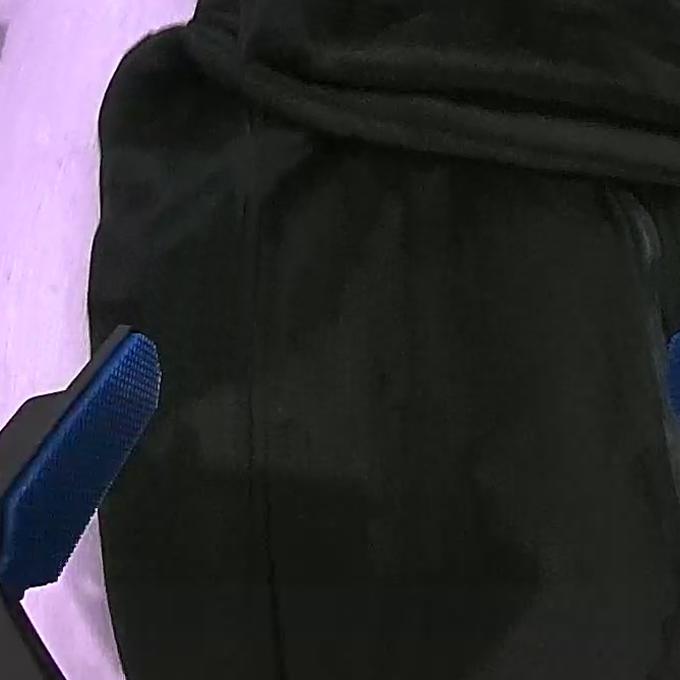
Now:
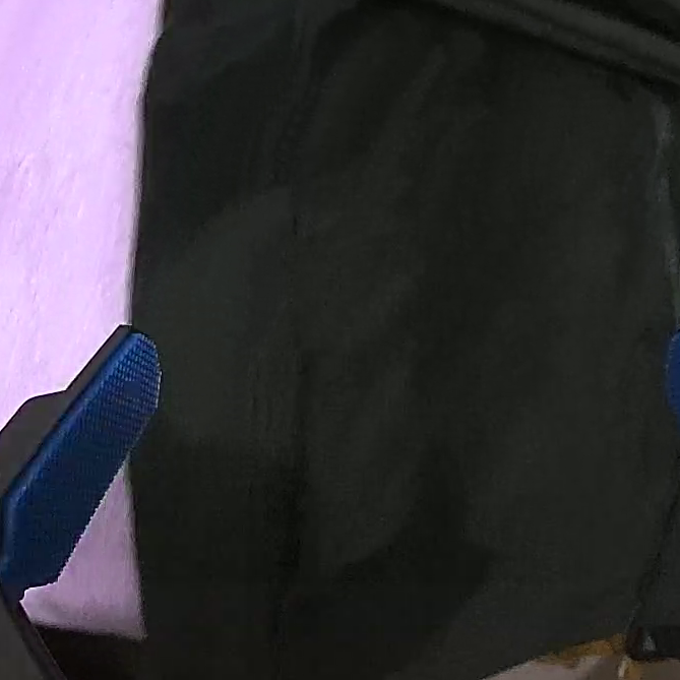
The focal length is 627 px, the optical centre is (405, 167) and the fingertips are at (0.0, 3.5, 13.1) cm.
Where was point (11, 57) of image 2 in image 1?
out of view
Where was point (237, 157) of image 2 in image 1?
[188, 355]
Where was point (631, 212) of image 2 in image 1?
[622, 342]
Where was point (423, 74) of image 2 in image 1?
[381, 231]
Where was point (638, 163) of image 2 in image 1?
[628, 287]
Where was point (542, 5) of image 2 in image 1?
[509, 127]
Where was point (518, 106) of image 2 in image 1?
[489, 249]
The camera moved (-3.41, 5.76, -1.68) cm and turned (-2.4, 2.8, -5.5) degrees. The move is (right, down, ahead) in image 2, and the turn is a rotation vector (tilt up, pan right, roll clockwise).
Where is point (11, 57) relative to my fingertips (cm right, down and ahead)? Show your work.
Match in image 1: out of view, so can't triangulate
Estimated depth ~ 22.3 cm
Right of the camera ~ -16.6 cm
Down from the camera ~ -4.6 cm
Offset = (right, down, depth) - fingertips = (-16.6, -4.6, 22.3) - (0.0, 3.5, 13.1) = (-16.6, -8.1, 9.2) cm
Between the fingers? no
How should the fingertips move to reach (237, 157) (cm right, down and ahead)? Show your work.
Match in image 1: (188, 355)
Lens distortion: too large to triangulate
Estimated depth ~ 23.5 cm
Right of the camera ~ -6.5 cm
Down from the camera ~ -0.4 cm
Offset = (right, down, depth) - fingertips = (-6.5, -0.4, 23.5) - (0.0, 3.5, 13.1) = (-6.5, -3.9, 10.4) cm
Between the fingers? no
